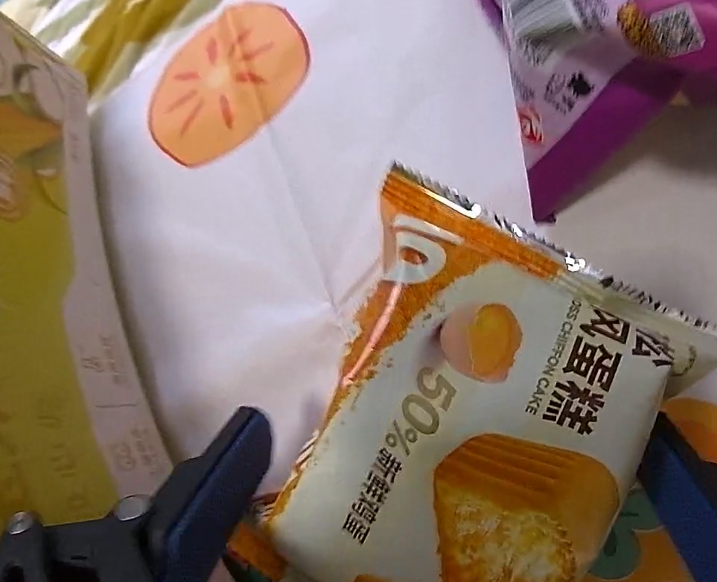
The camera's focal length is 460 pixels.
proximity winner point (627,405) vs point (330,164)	point (627,405)
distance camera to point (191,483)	8.2 centimeters
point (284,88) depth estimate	16.7 centimeters
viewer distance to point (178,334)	16.2 centimeters
